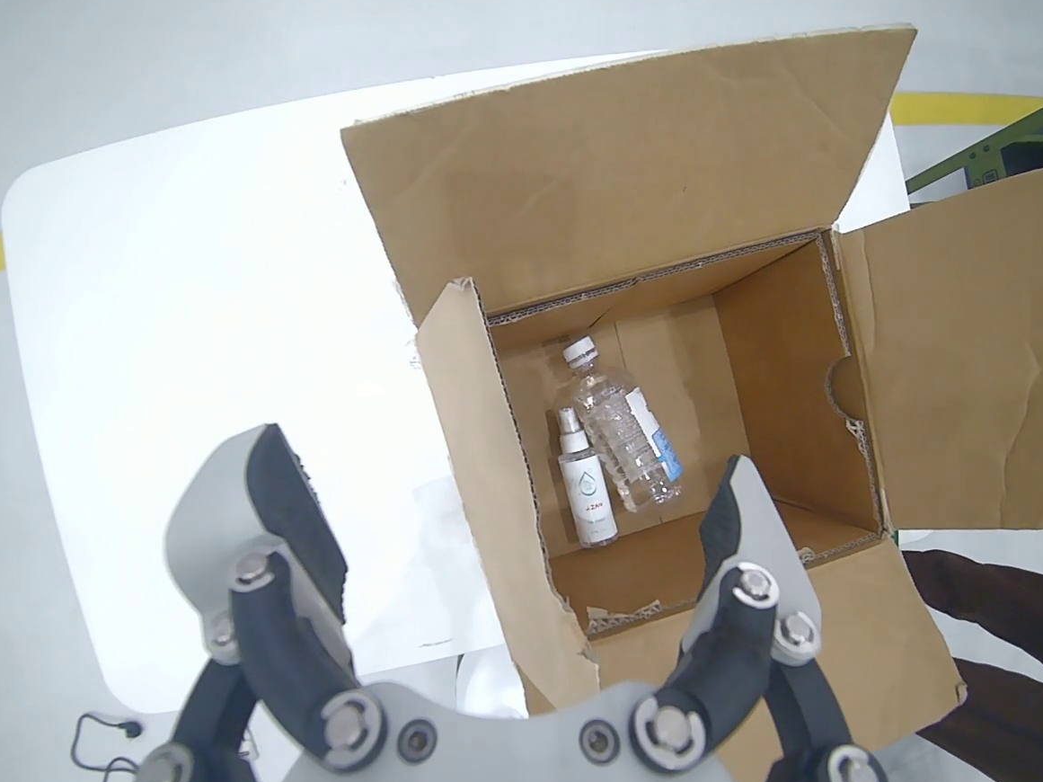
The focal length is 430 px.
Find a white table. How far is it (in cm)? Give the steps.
Position in the image: (180, 317)
Endpoints: (315, 98), (415, 662)
Span in the image = sqrt((415 - 315)^2 + (662 - 98)^2) = 573 px
True span: about 59.2 cm
Depth = focal length * true span / span in the image = 430 * 59.2 / 573 = 44.4 cm
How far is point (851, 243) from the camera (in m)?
0.295
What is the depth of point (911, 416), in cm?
29.3
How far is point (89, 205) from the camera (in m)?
0.398
